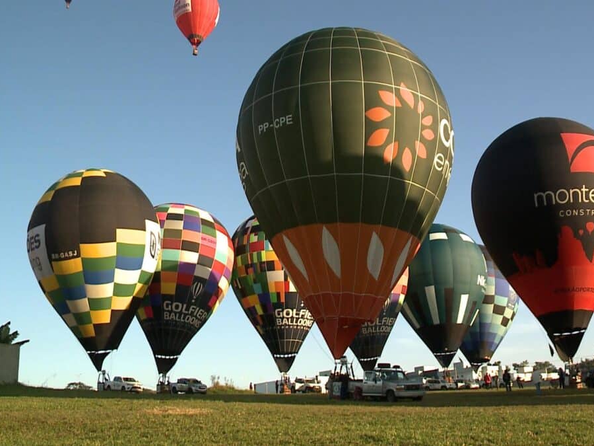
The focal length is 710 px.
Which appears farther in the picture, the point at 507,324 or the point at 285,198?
the point at 507,324

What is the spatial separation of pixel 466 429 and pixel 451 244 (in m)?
31.7

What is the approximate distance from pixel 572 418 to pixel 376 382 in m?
11.3

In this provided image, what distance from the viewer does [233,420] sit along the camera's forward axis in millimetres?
14104

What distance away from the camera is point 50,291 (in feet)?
101

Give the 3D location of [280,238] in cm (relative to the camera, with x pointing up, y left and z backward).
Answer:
(-54, 57, -2409)

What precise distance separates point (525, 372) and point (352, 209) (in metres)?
45.1

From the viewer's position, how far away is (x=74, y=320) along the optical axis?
30.3 m

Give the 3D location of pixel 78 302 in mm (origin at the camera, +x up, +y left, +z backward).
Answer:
(-3378, 9221, -30147)

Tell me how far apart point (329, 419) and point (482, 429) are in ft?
11.2

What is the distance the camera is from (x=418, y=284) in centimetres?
4222

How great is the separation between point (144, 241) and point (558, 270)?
17.9 m

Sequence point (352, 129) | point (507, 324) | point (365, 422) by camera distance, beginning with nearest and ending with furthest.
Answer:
point (365, 422) → point (352, 129) → point (507, 324)

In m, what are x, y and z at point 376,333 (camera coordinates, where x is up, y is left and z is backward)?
(-7.00, -5.05, -44.61)

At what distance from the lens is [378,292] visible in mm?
23408

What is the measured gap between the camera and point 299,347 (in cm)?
4114

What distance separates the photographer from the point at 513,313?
49.4m

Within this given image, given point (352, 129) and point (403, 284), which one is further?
point (403, 284)

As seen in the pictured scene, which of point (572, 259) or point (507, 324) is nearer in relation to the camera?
point (572, 259)

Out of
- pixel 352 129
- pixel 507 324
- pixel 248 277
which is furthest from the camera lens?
pixel 507 324

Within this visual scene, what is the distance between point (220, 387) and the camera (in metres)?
42.2

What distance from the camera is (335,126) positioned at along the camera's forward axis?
893 inches

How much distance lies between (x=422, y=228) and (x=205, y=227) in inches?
661
